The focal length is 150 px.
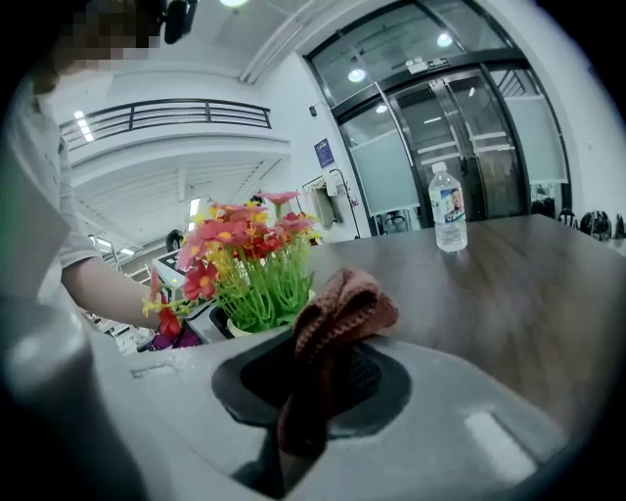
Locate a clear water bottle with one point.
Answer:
(447, 207)

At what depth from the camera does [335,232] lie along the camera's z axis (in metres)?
2.624

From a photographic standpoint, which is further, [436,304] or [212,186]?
[212,186]

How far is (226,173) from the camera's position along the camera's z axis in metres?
2.867

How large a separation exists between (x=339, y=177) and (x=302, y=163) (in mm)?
854

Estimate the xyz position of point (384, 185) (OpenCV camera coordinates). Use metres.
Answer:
(1.136, -1.094, 2.152)

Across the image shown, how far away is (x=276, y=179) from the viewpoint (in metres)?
3.124

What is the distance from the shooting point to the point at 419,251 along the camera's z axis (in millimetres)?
341

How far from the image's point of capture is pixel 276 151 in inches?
93.86

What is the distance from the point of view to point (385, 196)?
2.214 meters

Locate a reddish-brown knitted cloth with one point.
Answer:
(337,324)

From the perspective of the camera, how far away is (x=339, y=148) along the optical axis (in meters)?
2.083

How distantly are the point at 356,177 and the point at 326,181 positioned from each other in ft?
2.025

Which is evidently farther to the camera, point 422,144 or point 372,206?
point 372,206

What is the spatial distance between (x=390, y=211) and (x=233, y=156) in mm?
2773

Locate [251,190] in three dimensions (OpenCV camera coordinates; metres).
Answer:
(-1.830, -1.811, 3.912)

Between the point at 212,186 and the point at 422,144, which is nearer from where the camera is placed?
the point at 422,144

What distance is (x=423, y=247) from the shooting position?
1.173 feet

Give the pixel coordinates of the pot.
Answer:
(256,312)

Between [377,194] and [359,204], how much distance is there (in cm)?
35.5
